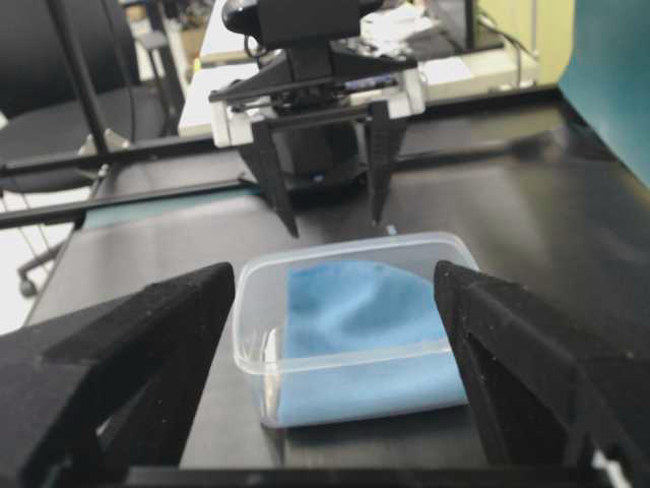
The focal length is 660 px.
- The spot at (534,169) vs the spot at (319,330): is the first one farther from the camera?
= yes
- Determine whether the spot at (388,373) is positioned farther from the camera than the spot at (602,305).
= no
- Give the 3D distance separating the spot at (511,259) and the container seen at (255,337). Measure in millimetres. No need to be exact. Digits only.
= 250
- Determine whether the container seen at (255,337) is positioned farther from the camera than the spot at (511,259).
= no
